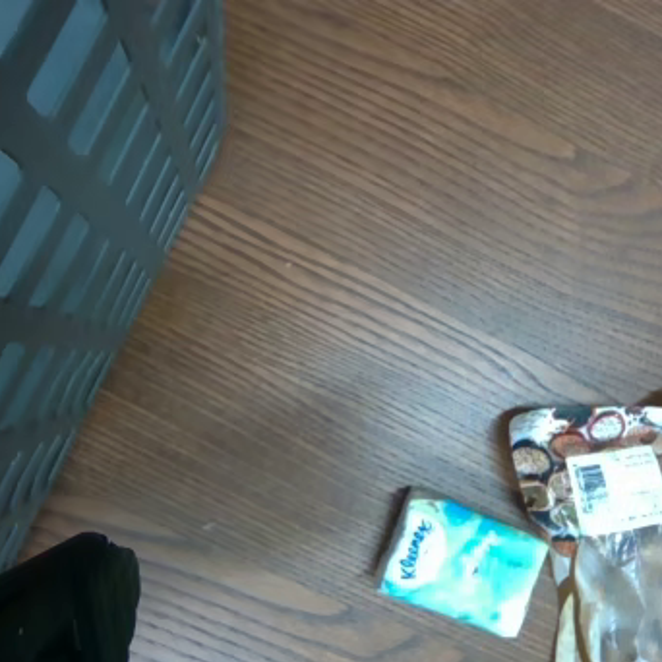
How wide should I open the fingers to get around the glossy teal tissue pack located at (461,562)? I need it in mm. around 52 mm
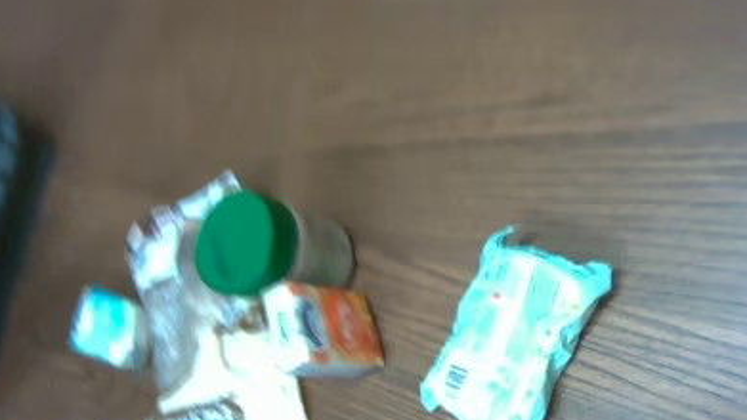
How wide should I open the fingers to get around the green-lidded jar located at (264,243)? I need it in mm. around 51 mm
